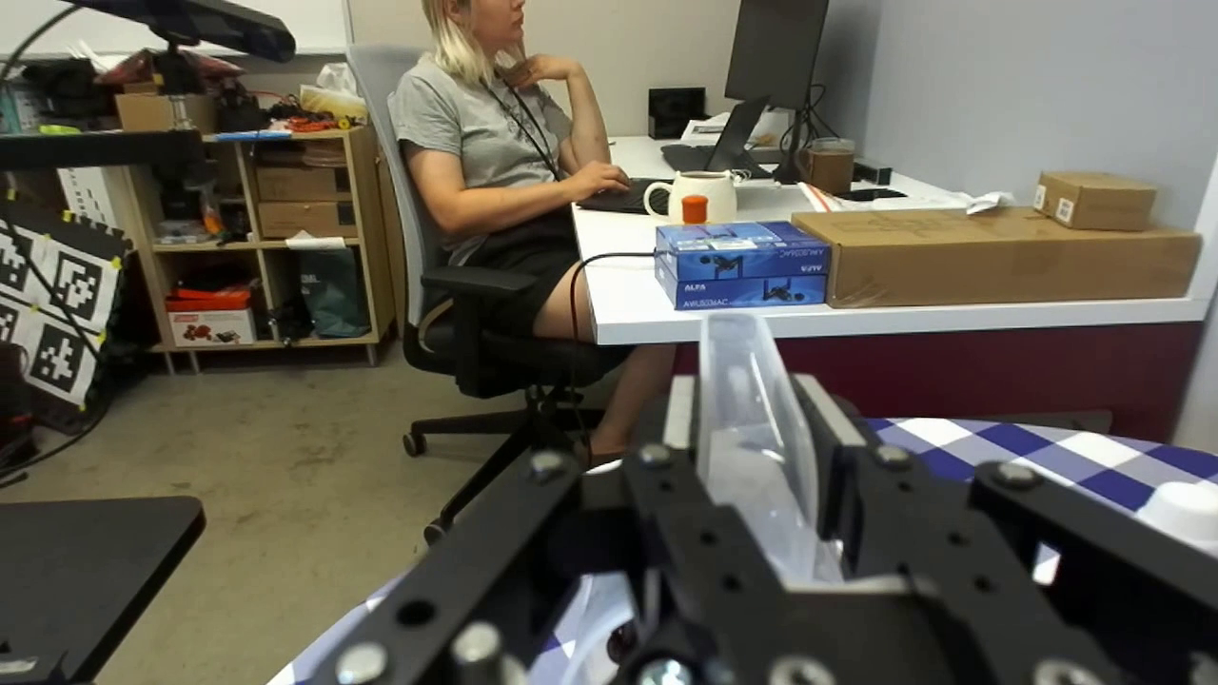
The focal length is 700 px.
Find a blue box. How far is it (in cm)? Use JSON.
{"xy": [717, 250], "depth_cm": 82.0}
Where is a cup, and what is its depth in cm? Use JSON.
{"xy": [831, 153], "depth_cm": 137.2}
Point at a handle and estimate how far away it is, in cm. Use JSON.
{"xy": [649, 201], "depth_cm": 115.9}
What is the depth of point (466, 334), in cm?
135.4
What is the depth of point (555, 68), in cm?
149.0
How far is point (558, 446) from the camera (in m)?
1.655
